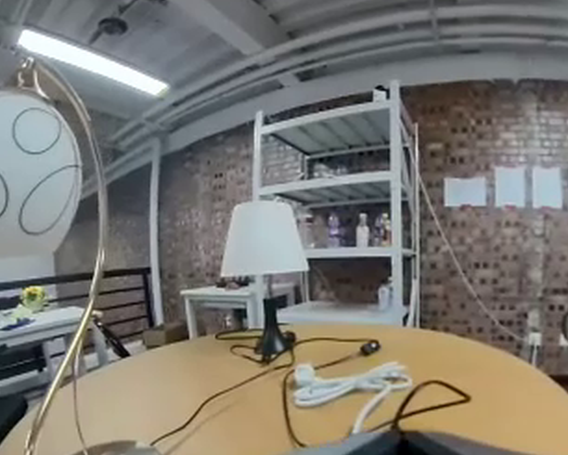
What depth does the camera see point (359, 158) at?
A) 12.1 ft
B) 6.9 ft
B)
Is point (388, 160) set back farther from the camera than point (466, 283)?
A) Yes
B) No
A)
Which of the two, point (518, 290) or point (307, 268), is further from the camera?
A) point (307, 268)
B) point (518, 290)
B)
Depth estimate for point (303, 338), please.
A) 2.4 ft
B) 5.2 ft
A)
